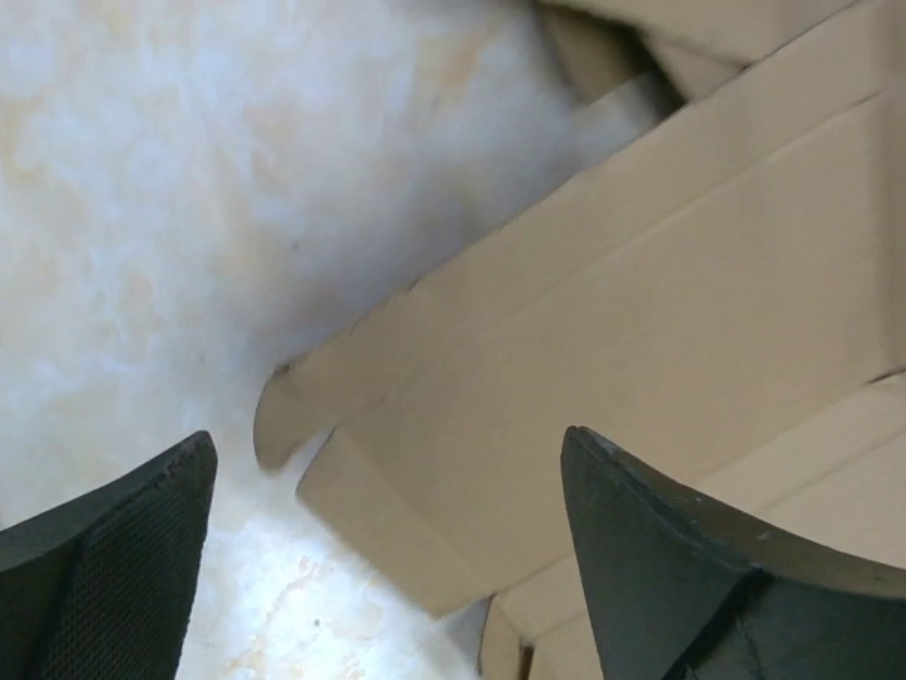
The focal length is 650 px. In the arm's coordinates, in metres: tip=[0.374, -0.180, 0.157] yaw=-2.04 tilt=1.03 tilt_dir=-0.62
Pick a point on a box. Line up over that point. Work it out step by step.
Box: pixel (676, 300)
Going straight down, the gripper lands at: (339, 446)
Offset right in the image ≈ 0.101 m
Offset up in the image ≈ 0.046 m
Image right, in the arm's axes = (cos(yaw), sin(yaw)) = (cos(-2.04), sin(-2.04)) = (-0.452, -0.892)
Image up, in the arm's axes = (-sin(yaw), cos(yaw)) = (0.892, -0.452)
Move = offset right × image right + offset up × image up = 0.101 × (-0.452, -0.892) + 0.046 × (0.892, -0.452) = (-0.005, -0.111) m
Goal = tip + move = (0.374, -0.180) + (-0.005, -0.111) = (0.369, -0.291) m
Distance to move = √((-0.005)² + (-0.111)²) = 0.111 m
Already lined up (within 0.02 m)? 0.111 ≥ 0.02, so no
